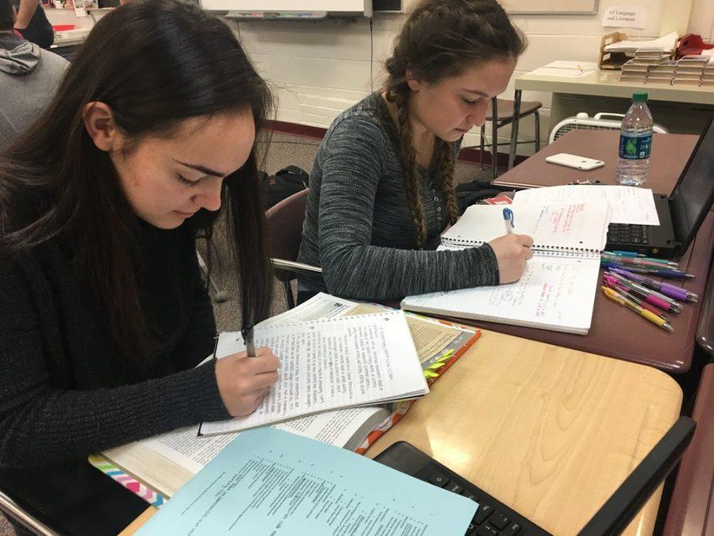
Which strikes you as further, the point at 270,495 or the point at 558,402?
the point at 558,402

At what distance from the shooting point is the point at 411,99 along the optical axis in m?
1.22

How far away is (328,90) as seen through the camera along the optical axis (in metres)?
4.58

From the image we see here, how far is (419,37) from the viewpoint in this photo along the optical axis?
1.16 m

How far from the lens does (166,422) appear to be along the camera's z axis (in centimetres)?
70

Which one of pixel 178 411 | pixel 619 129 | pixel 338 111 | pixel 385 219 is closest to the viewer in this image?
pixel 178 411

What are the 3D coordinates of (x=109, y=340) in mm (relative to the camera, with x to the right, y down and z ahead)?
(-374, 109, 849)

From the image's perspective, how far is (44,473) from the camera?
804 millimetres

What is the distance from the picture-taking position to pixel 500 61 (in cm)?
114

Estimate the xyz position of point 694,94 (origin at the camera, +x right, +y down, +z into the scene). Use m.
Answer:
(1.41, -0.72, 2.35)

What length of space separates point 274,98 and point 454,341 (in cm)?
46

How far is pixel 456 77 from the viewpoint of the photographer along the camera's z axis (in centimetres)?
114

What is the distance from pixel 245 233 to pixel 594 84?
2.17m

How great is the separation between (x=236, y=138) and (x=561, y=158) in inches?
49.3

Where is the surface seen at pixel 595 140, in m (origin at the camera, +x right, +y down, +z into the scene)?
(0.80, -0.43, 1.89)

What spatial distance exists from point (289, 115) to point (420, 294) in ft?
14.0

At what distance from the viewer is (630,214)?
4.12 ft

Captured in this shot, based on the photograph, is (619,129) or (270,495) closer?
(270,495)

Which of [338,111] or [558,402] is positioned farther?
[338,111]

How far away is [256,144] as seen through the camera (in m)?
0.88

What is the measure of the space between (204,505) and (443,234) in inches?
32.4

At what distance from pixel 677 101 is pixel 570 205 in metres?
1.50

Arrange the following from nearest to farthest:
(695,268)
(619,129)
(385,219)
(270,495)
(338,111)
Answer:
(270,495) → (695,268) → (385,219) → (619,129) → (338,111)
